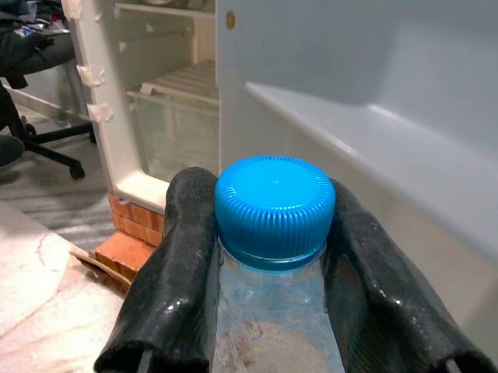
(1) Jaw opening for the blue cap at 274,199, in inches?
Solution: 1.1
